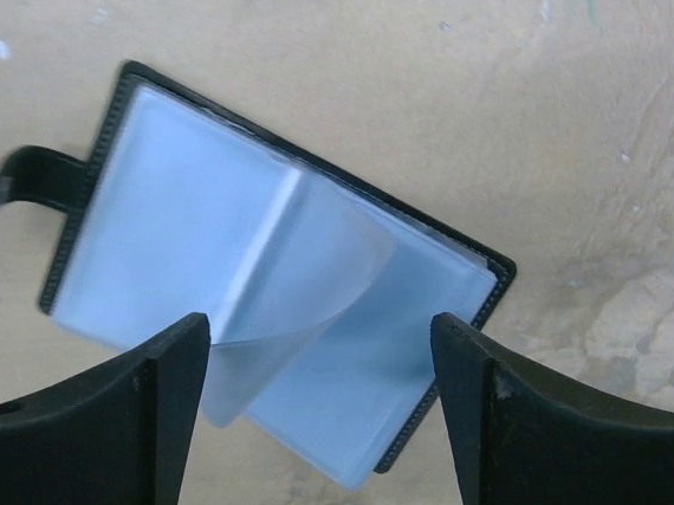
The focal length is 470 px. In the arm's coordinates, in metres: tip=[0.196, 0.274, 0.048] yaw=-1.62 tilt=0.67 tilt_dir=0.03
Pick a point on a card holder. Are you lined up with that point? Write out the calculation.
Card holder: at (319, 277)
Going straight down, the gripper lands at: (325, 299)
Offset right in the image ~ -0.002 m
Offset up in the image ~ 0.008 m
Image right, in the arm's axes = (cos(yaw), sin(yaw)) = (cos(-1.62), sin(-1.62)) = (-0.049, -0.999)
Image up, in the arm's axes = (-sin(yaw), cos(yaw)) = (0.999, -0.049)
Move = offset right * image right + offset up * image up = -0.002 * (-0.049, -0.999) + 0.008 * (0.999, -0.049) = (0.008, 0.002) m
Target = tip + move = (0.196, 0.274) + (0.008, 0.002) = (0.204, 0.276) m
Length of the move = sqrt(0.008**2 + 0.002**2) = 0.008 m
Lined up (within 0.02 m)? 0.008 < 0.02, so yes
